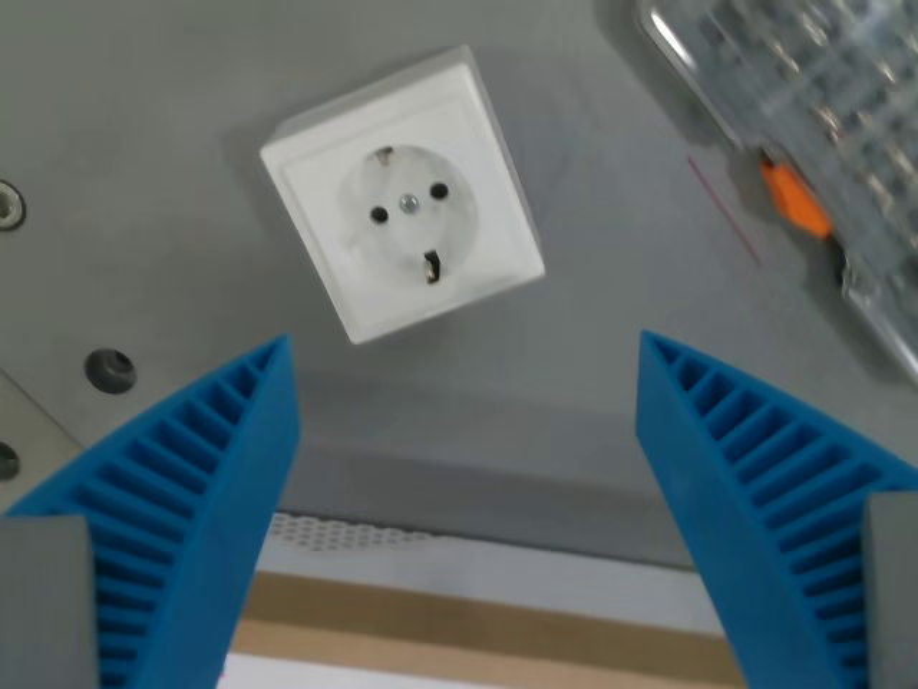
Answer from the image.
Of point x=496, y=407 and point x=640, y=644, point x=496, y=407 is lower.
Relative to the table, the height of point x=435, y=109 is 46 millimetres.
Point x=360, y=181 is 35 millimetres above the table.
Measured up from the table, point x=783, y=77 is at 16 millimetres.
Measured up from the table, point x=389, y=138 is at 47 millimetres.
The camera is 282 millimetres above the table.
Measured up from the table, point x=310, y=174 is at 47 millimetres.
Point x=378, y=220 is 31 millimetres above the table.
